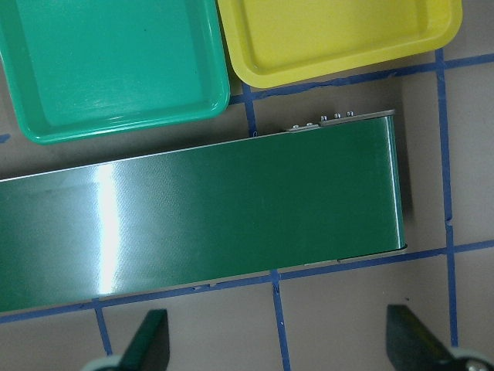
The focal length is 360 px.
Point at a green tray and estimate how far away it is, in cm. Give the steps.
Location: (95, 67)
Edge pixels: (5, 71), (225, 71)
Size in pixels = 225 - 5 = 220 px
Physical size ≈ 25.4 cm
Depth = focal length * physical size / size in pixels = 360 * 25.4 / 220 = 41.6 cm
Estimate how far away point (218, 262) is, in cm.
40.2
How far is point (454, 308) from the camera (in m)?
0.494
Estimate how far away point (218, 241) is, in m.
0.398
